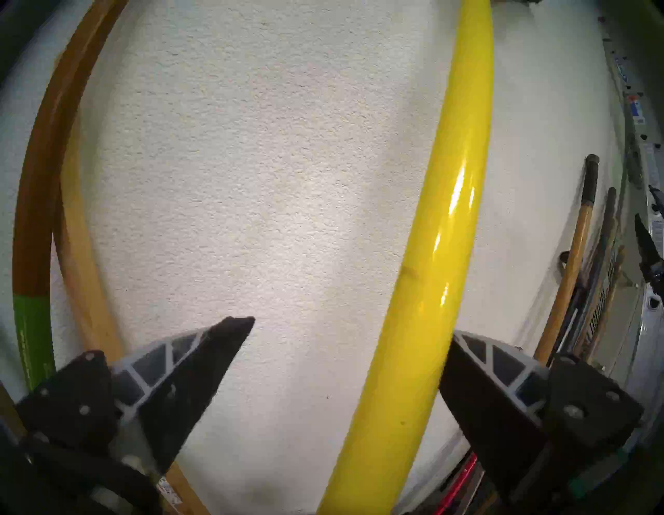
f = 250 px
Estimate, in the real 3D scene, the distance from point x=543, y=227 to point x=452, y=369. Report lengths in inches. Number only. 23.9
I want to know how far point x=369, y=97 is from the camera. Report lengths in inches. Number only. 10.4
Check whether point x=233, y=275 lies at a greater depth than point x=452, y=369. Yes
If you measured straight from point x=265, y=200 to point x=369, y=97 with a ruler, what would you get in inches? Number only. 6.4
Point x=569, y=271 or point x=265, y=200, farther from camera? point x=569, y=271
Is the gap between the camera and point x=543, y=227 smaller than 8.3 inches? No
